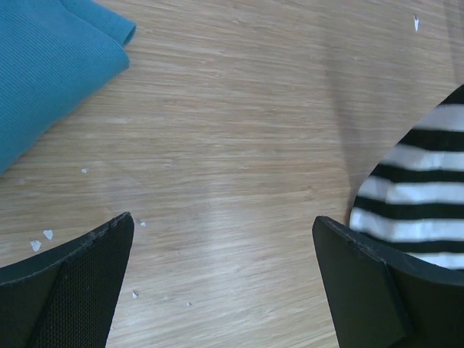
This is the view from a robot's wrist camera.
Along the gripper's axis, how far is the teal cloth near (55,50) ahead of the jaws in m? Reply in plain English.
The remaining forward travel before the fingers are even with the teal cloth near (55,50) is 0.098 meters.
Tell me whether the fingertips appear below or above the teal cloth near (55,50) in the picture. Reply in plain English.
In the picture, the fingertips are below the teal cloth near (55,50).
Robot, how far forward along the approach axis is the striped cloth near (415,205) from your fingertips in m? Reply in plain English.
Counting only the direction the gripper points, the striped cloth near (415,205) is ahead of the jaw tips by 0.089 meters.
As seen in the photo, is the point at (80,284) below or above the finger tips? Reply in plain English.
The point at (80,284) appears below the finger tips in the photo.
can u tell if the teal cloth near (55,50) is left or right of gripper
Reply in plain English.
To line up with the teal cloth near (55,50), the gripper must shift left.
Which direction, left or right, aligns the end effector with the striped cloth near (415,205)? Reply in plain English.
With the gripper as reference, the striped cloth near (415,205) sits to the right.
